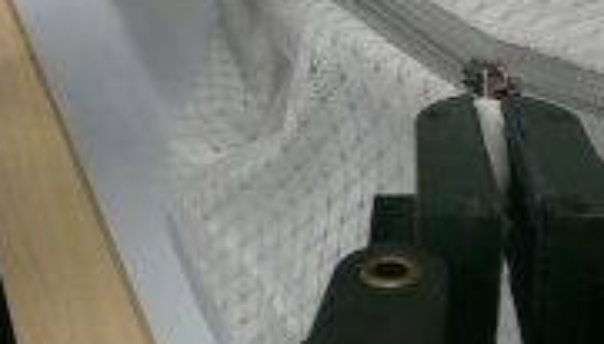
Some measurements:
front-most of point 522,232, point 111,295 = Point 522,232.
depth separation point 358,338 to point 141,165 = 20.9cm.
depth to point 285,302 = 20.4cm.
